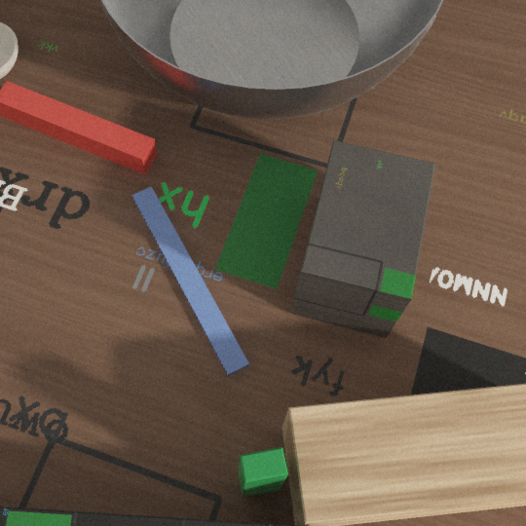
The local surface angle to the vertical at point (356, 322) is 0 degrees.
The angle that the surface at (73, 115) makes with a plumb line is 90 degrees.
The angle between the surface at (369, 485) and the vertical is 90 degrees.
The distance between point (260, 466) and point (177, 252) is 0.157 m.
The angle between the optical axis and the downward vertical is 24 degrees.
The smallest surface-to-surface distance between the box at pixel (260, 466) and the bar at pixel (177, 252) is 0.055 m.
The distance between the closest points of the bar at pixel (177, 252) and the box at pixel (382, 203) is 0.037 m.
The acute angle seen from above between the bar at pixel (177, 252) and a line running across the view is 61 degrees.
